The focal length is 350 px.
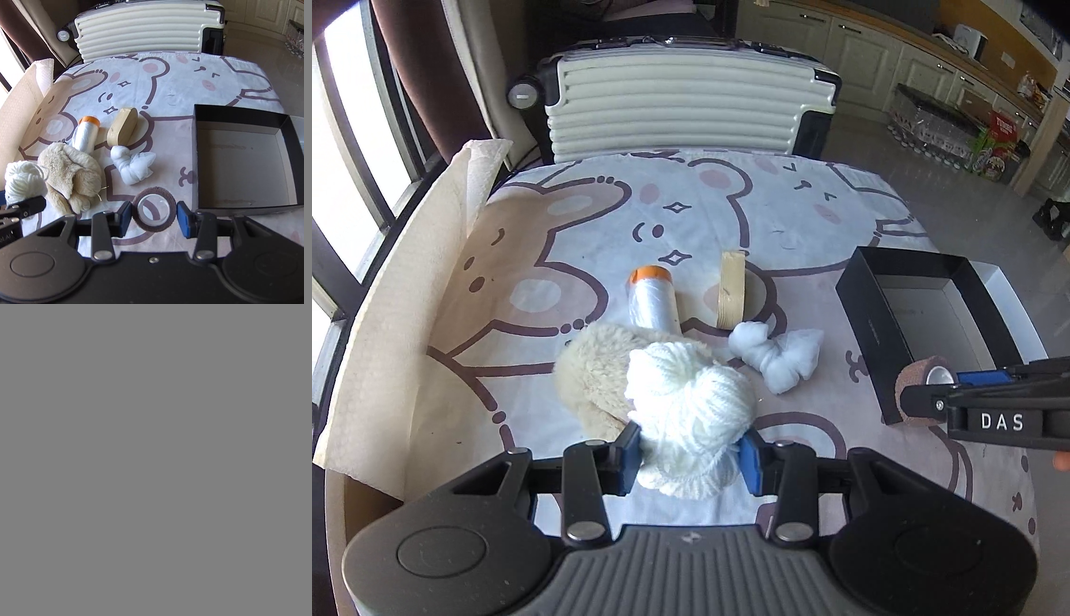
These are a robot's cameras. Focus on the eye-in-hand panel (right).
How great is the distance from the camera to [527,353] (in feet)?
1.093

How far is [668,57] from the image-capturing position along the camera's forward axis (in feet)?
1.277

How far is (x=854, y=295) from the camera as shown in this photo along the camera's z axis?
13.81 inches

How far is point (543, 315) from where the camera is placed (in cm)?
35.7

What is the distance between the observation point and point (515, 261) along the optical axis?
399 mm

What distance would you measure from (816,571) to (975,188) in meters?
1.739

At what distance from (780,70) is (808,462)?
0.574m

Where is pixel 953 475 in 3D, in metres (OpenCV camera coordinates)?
(0.277, 0.136, 0.278)

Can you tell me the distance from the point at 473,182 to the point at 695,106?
351 millimetres

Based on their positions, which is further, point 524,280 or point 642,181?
point 642,181

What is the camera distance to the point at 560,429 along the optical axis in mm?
294

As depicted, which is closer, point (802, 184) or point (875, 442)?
point (875, 442)

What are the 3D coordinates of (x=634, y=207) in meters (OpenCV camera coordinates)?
(-0.074, -0.188, 0.453)

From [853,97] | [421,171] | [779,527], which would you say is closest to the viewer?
[779,527]

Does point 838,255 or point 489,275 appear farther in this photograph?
point 838,255

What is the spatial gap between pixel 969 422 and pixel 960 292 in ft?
1.266

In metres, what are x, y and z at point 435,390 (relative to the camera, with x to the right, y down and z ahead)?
(-0.276, 0.047, 0.311)

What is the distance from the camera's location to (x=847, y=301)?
0.367 m

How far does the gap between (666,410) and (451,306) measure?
0.382 meters

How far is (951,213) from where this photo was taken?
2.878ft

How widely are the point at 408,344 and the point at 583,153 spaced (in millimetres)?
418

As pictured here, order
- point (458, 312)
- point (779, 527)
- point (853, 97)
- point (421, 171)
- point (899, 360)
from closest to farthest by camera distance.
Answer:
1. point (779, 527)
2. point (899, 360)
3. point (458, 312)
4. point (421, 171)
5. point (853, 97)

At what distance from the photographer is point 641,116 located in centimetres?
47.3
